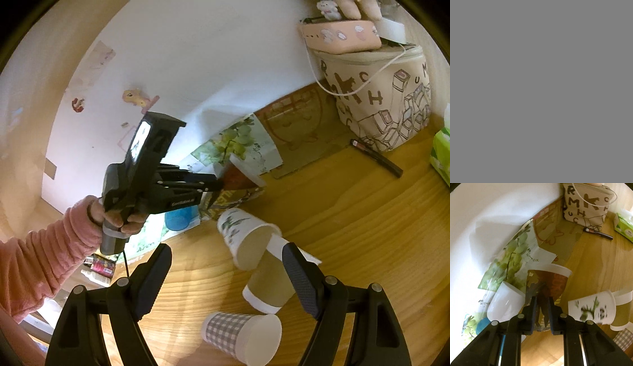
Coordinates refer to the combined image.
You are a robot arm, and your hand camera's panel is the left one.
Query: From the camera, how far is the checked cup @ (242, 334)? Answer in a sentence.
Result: The camera is separated from the checked cup @ (242, 334) by 14.2 cm.
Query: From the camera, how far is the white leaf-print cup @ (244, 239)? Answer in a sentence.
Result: The camera is separated from the white leaf-print cup @ (244, 239) by 19.7 cm.
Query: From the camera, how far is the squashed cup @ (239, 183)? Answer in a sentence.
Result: The camera is separated from the squashed cup @ (239, 183) by 28.4 cm.
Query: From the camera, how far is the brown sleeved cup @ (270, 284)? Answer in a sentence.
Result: The camera is separated from the brown sleeved cup @ (270, 284) by 16.7 cm.
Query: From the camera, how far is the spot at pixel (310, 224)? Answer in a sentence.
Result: The camera is separated from the spot at pixel (310, 224) by 23.3 cm.
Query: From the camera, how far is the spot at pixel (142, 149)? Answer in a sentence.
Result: The camera is separated from the spot at pixel (142, 149) by 16.0 cm.
